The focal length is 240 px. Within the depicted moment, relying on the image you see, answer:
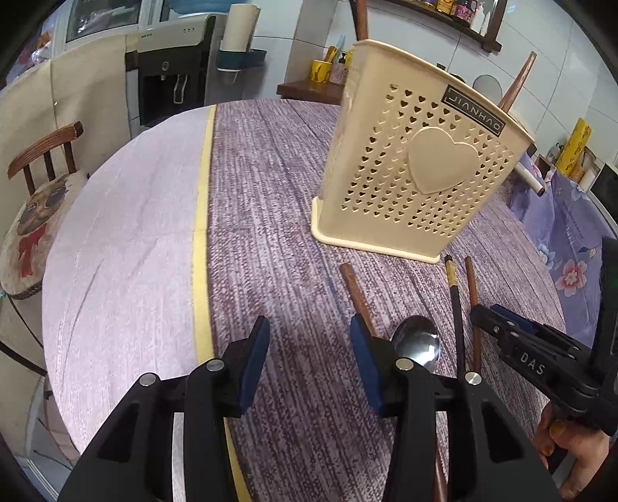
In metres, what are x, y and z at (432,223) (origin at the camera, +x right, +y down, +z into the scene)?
(0.102, -0.030, 0.176)

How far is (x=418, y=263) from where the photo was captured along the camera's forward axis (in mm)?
207

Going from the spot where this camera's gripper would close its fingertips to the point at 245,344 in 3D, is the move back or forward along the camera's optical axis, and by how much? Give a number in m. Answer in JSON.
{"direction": "back", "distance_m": 0.040}

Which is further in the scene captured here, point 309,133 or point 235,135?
point 309,133

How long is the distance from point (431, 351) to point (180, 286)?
0.556ft

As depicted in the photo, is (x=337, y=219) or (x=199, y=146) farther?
(x=199, y=146)

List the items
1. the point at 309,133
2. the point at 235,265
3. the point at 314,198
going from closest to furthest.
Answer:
the point at 235,265 → the point at 314,198 → the point at 309,133

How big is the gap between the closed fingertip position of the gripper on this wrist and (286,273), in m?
0.05

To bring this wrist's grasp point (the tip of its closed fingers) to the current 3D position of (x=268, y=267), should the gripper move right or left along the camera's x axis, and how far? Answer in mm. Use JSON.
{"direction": "left", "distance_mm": 29}

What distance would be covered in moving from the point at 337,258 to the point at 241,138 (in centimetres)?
22.8

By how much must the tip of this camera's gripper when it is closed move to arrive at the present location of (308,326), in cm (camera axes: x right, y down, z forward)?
(-0.1, 0.8, 1.6)

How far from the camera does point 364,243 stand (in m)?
0.20

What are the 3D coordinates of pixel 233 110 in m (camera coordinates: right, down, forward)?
(-0.143, -0.281, 0.365)

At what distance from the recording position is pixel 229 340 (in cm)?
12.9

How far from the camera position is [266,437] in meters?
0.10

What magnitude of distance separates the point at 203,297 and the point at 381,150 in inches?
5.71

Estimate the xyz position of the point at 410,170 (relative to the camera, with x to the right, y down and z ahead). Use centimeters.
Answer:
(6.6, -5.8, 13.7)

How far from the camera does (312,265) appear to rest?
178 mm

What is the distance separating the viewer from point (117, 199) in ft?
0.57

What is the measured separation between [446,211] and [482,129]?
7.6cm

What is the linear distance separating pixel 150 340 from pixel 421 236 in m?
0.22

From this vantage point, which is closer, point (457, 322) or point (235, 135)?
point (457, 322)

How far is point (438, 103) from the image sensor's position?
0.321 ft

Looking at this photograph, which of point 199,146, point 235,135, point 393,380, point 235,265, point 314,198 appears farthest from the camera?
point 235,135

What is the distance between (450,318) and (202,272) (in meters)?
0.20

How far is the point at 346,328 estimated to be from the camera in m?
0.15

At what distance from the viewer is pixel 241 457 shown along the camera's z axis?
8.8cm
